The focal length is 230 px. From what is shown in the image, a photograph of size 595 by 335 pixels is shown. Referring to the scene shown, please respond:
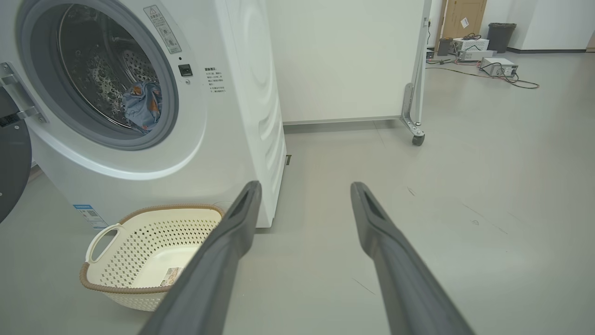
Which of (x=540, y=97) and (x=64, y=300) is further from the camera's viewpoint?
(x=540, y=97)

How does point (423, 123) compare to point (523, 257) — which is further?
point (423, 123)

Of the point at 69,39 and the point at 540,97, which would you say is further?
the point at 540,97

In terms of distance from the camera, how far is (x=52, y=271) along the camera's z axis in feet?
2.006

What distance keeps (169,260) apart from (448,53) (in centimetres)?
326.0

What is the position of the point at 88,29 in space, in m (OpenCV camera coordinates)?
(-0.542, -0.360, 0.572)

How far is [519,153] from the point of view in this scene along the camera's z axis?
89.2 centimetres

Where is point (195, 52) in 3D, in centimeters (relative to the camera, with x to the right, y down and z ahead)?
(-17.1, -19.7, 39.1)

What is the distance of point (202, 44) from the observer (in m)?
0.385

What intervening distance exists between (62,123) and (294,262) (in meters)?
0.635

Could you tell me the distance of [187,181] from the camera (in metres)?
0.562

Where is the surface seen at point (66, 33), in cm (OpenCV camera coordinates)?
(-51.2, -29.7, 48.4)

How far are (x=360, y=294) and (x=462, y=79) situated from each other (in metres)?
1.951

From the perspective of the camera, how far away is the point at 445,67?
210.3 cm

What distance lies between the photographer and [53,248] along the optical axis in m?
0.684

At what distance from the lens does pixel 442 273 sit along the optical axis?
1.739ft

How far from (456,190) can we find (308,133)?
27.42 inches

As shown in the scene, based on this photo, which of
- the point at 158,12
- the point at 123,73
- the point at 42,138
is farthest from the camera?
the point at 123,73

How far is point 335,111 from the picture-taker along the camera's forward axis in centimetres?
111.3

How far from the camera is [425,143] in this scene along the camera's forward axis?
3.346 ft

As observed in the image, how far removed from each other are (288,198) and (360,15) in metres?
0.756

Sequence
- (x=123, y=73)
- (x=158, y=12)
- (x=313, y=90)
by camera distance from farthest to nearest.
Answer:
(x=313, y=90) → (x=123, y=73) → (x=158, y=12)

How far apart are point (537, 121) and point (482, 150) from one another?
1.636 ft
